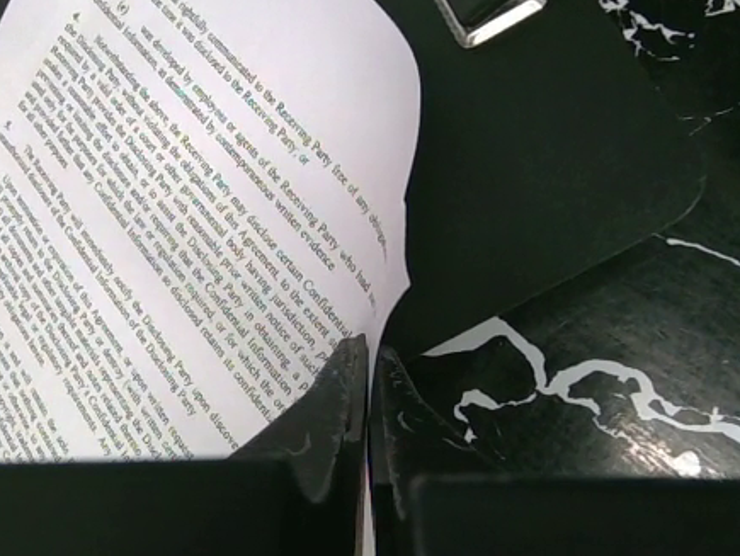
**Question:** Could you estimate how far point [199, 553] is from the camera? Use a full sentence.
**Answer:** The distance between the lens and point [199, 553] is 0.044 m.

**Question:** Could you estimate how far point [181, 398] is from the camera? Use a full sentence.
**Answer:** The distance between the lens and point [181, 398] is 0.211 m.

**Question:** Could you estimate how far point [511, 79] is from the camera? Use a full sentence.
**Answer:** The distance between the lens and point [511, 79] is 0.206 m.

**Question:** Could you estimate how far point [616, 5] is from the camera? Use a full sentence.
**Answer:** The distance between the lens and point [616, 5] is 0.207 m.

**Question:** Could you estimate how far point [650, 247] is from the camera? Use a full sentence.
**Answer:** The distance between the lens and point [650, 247] is 0.189 m.

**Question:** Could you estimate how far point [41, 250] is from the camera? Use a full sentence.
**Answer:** The distance between the lens and point [41, 250] is 0.252 m.

